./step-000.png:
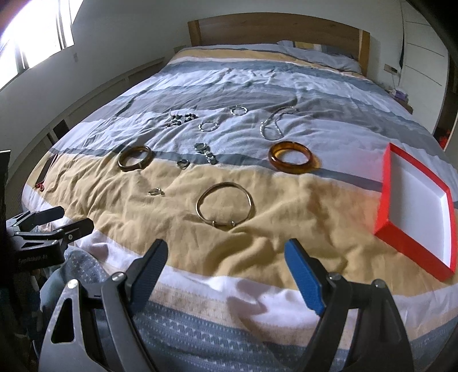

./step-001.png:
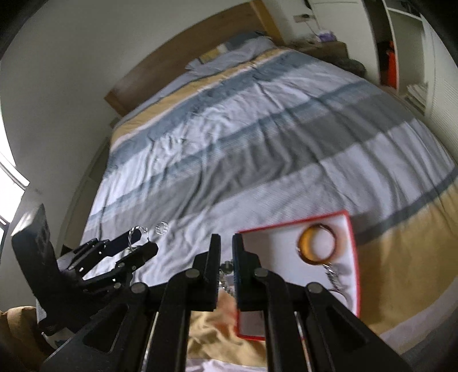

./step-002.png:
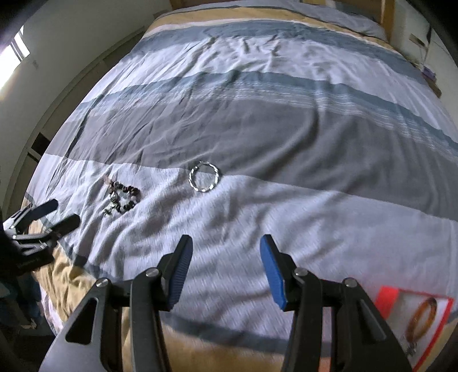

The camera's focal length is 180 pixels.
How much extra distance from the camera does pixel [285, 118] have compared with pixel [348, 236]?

8.1 centimetres

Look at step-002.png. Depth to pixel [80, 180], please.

28.6 centimetres

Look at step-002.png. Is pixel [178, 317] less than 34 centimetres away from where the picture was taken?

yes

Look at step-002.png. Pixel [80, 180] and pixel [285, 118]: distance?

42.2 centimetres

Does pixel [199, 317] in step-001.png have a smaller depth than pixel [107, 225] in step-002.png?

no

